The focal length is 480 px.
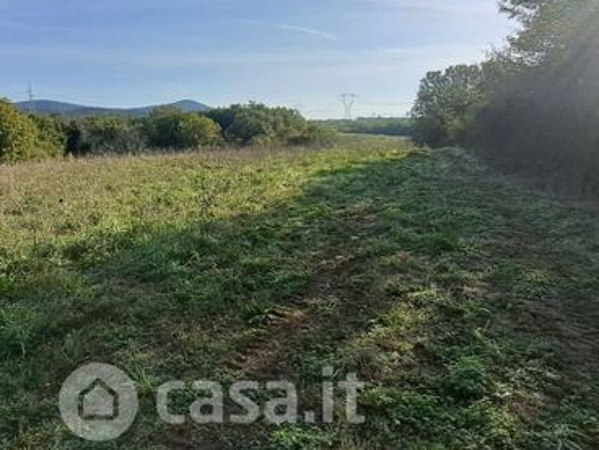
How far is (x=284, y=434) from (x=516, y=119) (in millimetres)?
16958

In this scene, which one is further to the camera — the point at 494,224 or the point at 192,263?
the point at 494,224

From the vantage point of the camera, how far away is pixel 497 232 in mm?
7430

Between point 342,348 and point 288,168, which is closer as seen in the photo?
point 342,348

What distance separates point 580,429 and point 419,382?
2.76ft

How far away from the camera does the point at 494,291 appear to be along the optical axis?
16.8 feet

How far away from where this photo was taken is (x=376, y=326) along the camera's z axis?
164 inches

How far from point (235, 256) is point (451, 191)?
20.9 ft

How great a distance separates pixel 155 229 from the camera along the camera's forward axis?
22.5ft

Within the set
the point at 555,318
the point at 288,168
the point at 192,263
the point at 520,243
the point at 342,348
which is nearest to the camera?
the point at 342,348

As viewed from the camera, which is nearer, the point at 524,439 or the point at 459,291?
the point at 524,439

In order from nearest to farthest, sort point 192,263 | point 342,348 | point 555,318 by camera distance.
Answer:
point 342,348, point 555,318, point 192,263

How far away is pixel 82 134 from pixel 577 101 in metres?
43.2

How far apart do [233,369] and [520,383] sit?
1863 mm

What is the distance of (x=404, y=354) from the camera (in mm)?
3758

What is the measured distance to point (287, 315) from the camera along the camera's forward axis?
4360mm

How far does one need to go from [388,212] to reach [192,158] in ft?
32.6

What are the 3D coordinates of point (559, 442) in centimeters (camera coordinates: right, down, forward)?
(134, 115, 294)

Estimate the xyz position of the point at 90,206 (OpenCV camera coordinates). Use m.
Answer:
(-3.83, -0.34, 8.23)

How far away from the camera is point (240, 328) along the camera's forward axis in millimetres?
4084

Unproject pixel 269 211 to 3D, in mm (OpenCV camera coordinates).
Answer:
(-580, -252, 8445)

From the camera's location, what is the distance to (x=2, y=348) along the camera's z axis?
346 centimetres

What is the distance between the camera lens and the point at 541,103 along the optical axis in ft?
51.0
